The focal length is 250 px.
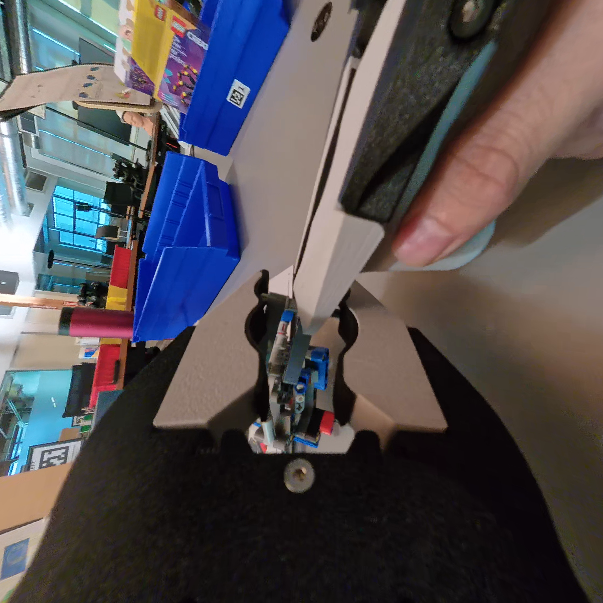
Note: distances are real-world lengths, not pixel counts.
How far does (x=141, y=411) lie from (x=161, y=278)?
33.5 cm

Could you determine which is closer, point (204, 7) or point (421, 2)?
point (421, 2)

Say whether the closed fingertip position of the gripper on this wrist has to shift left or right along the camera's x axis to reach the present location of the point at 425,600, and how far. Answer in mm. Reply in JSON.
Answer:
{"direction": "right", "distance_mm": 18}

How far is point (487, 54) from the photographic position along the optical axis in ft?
0.177

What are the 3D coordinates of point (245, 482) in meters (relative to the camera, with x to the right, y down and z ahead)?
(-0.011, 0.035, 0.049)

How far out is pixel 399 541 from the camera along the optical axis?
1.65 inches

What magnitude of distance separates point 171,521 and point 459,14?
94 mm

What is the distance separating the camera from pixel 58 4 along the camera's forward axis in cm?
451.2

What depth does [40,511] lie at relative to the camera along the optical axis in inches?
12.76

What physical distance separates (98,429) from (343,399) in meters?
0.062

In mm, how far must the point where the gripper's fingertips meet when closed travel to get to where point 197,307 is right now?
356

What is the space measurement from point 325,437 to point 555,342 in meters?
0.158

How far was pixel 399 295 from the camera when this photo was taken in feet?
0.544

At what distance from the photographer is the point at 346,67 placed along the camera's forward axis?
0.092 meters

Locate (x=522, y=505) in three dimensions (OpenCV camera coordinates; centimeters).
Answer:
(4.3, 4.0, 4.9)

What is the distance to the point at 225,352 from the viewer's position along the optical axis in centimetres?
8.3

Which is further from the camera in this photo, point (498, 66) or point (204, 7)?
point (204, 7)

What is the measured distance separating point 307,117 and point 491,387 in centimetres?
30.7

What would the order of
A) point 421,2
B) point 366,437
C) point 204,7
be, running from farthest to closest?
point 204,7
point 366,437
point 421,2

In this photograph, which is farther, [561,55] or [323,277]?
[323,277]

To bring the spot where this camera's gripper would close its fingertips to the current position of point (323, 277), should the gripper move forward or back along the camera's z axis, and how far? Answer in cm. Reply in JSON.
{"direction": "back", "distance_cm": 6.9}

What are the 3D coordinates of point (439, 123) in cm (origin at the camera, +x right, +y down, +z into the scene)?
(3.5, -4.4, 6.3)

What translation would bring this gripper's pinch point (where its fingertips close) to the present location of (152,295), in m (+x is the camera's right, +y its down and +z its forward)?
(-0.225, 0.006, 0.229)

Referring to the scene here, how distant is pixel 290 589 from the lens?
0.123ft

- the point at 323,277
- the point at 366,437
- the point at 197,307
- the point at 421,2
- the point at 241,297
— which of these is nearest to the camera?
the point at 421,2

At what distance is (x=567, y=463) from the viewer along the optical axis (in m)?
0.099

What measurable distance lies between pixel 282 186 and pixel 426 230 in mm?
273
